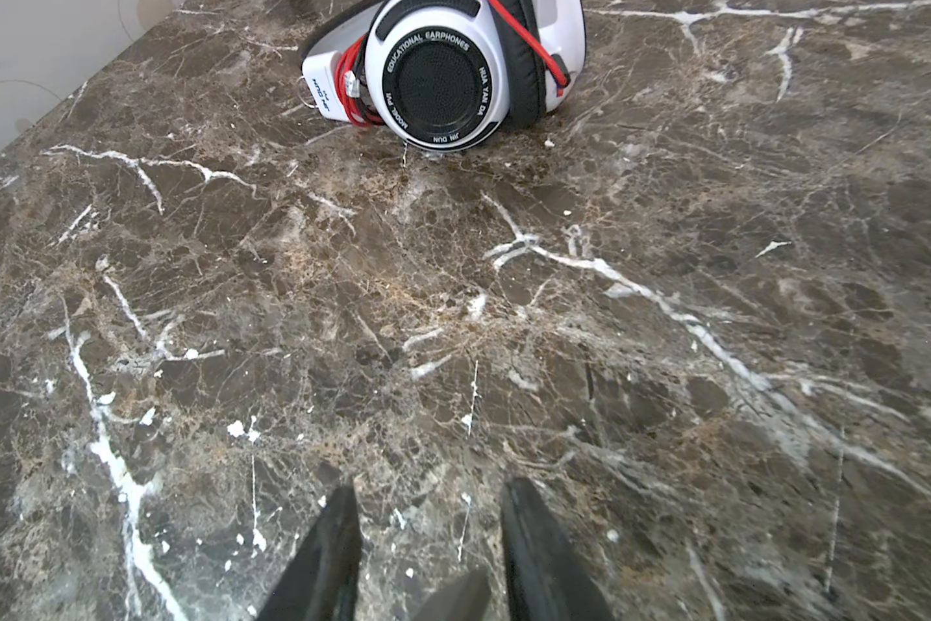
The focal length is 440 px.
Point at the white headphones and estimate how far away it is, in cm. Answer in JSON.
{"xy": [457, 67], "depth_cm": 25.4}
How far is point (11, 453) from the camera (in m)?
0.27
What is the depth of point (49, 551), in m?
0.23
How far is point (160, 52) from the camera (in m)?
0.53
